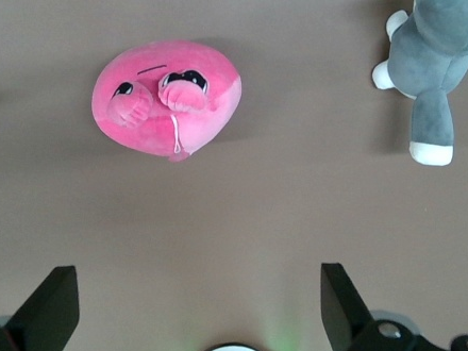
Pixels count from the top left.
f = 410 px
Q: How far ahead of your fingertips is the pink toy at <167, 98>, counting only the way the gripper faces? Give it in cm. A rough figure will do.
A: Around 27cm forward.
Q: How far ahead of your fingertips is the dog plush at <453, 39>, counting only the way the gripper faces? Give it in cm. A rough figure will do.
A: Around 32cm forward.
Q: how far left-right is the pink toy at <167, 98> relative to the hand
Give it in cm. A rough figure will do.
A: Roughly 5cm to the left.
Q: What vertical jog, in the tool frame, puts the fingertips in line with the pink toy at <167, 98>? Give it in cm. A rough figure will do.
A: That's 5cm up, gripper frame.
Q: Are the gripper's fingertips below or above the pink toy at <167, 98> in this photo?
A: The gripper's fingertips appear below the pink toy at <167, 98> in the photo.
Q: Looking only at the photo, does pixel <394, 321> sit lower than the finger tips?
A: Yes.
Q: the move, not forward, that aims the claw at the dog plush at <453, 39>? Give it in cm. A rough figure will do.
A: Move 27cm to the right and 12cm up to align with the dog plush at <453, 39>.
